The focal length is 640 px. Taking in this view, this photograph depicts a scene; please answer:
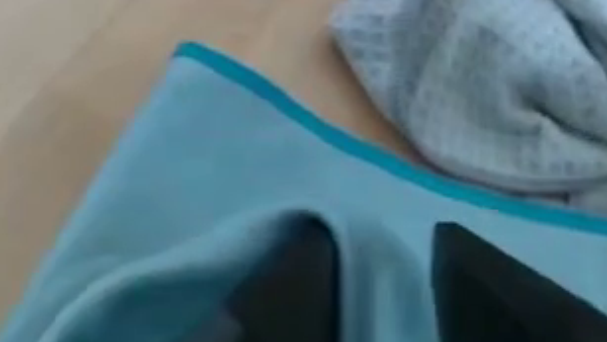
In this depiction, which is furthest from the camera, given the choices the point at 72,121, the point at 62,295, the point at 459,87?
the point at 459,87

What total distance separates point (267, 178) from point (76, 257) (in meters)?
0.062

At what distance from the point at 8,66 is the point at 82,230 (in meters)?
0.064

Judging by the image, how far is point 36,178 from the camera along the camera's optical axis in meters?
0.192

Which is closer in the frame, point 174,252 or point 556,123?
point 174,252

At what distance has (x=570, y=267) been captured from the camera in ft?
0.693

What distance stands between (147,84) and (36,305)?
0.082m

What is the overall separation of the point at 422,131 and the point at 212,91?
0.255 ft

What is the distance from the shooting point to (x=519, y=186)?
0.783 feet

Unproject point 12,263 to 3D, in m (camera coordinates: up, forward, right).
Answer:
(-0.026, 0.179, -0.081)

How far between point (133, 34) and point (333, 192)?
0.090 meters

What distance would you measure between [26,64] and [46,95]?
0.045ft

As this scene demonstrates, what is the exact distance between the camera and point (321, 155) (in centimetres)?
21.1

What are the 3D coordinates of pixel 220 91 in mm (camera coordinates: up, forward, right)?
(25, 206, -27)

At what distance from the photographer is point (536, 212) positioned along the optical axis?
0.220 m

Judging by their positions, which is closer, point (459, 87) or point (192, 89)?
point (192, 89)

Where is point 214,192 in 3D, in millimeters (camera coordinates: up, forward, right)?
(-7, 199, -27)

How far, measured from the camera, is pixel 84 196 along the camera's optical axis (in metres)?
0.192

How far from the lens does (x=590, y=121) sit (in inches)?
9.45

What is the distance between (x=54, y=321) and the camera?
0.557ft

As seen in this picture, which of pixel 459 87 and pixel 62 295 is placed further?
pixel 459 87

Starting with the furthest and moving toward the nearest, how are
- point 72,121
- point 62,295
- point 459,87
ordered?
point 459,87 > point 72,121 > point 62,295

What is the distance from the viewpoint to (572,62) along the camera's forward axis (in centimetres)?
23.5
